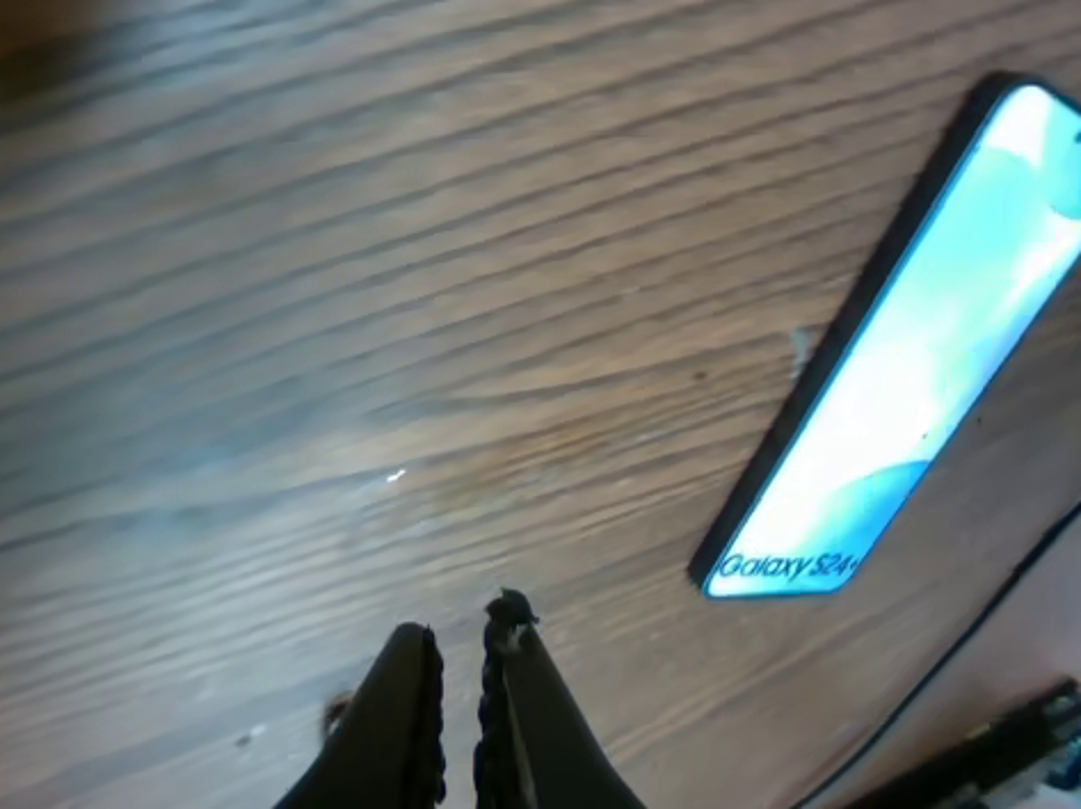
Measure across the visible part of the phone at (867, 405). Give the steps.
Real span: about 15.6 cm
Opposite edges: (736, 595), (1076, 104)
Apparent span = sqrt((1076 - 736)^2 + (595 - 104)^2) = 597 px
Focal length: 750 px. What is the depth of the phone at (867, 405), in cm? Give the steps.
Distance = focal length * real span / apparent span = 750 * 15.6 / 597 = 19.6 cm
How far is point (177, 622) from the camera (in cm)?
15.6
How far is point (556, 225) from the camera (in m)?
0.144
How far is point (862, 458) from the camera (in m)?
0.221
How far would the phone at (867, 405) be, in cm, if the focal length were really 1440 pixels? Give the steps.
Distance = focal length * real span / apparent span = 1440 * 15.6 / 597 = 37.6 cm
